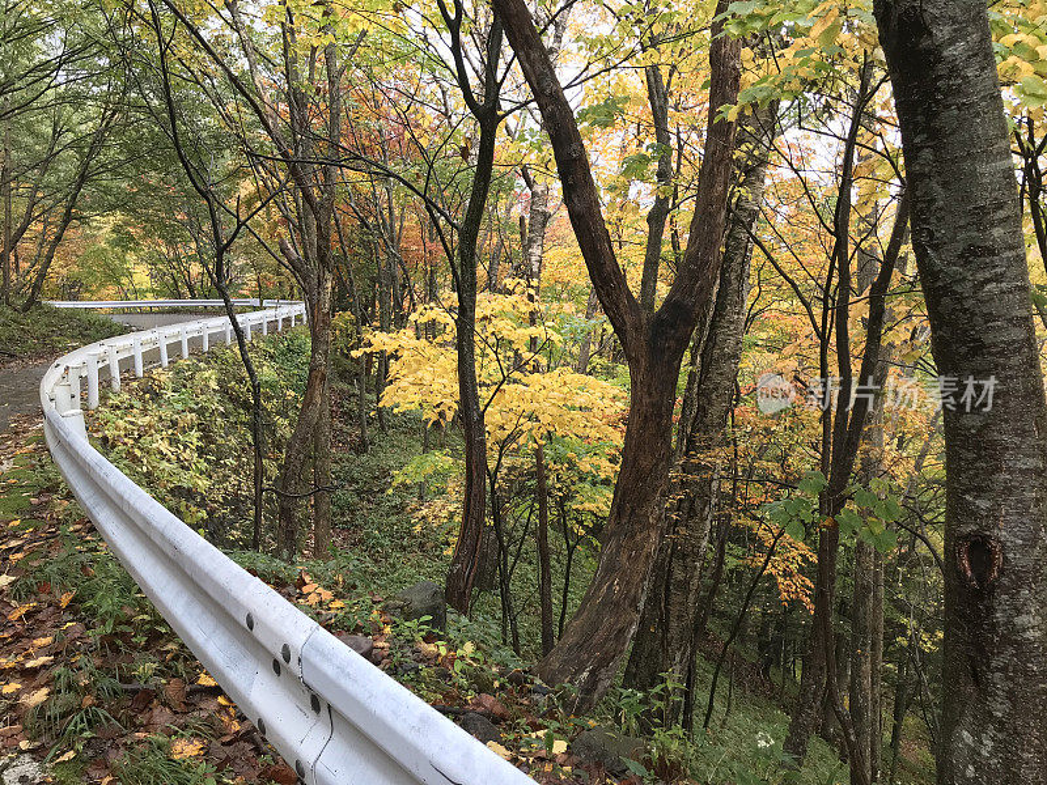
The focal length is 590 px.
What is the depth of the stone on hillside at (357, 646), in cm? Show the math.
Edges: (337, 635), (371, 658)
True size ≈ 20.0 cm
Apparent size = √((371 − 337)² + (658 − 635)²) = 41 px
Distance from the camera = focal length × true size ÷ apparent size = 590 × 20.0 ÷ 41 = 287.8 cm
